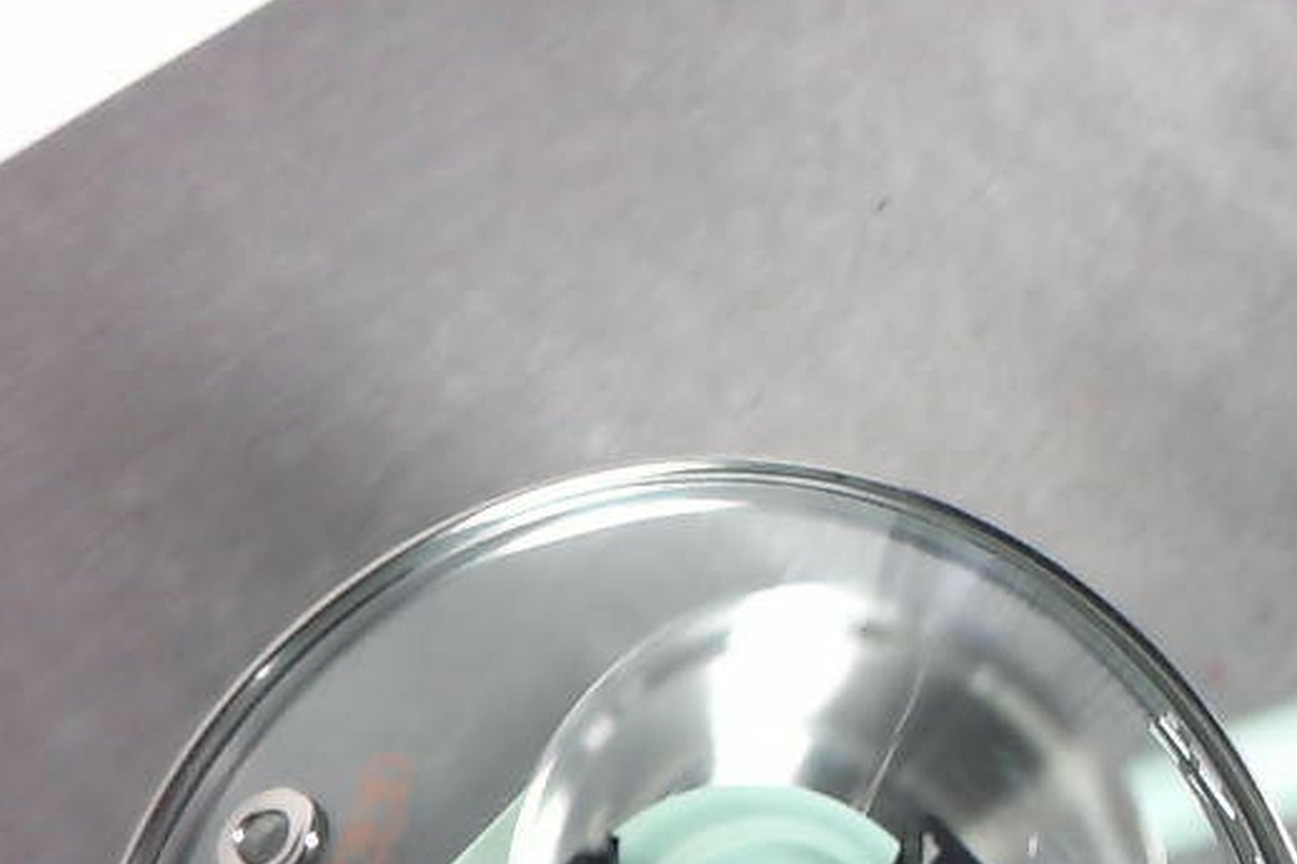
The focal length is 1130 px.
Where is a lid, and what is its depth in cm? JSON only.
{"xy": [599, 647], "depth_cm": 16.0}
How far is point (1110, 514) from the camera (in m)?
0.476
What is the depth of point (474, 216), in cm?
50.6
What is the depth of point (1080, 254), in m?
0.531
